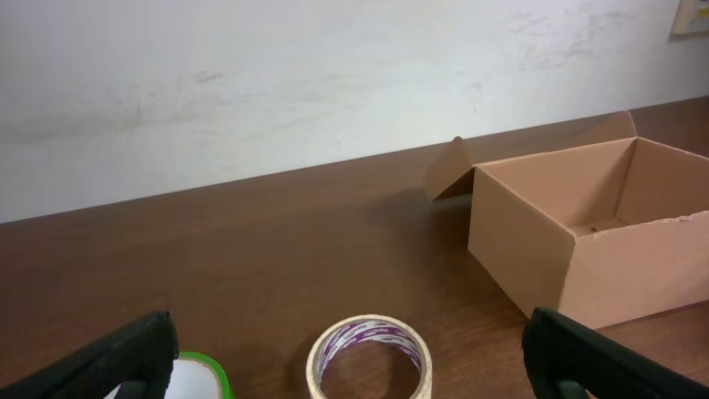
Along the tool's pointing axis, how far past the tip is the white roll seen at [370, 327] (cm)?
14.9 centimeters.
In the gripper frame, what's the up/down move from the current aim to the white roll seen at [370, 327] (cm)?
Down: 15.2 centimeters.
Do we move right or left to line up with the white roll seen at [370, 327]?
Right.
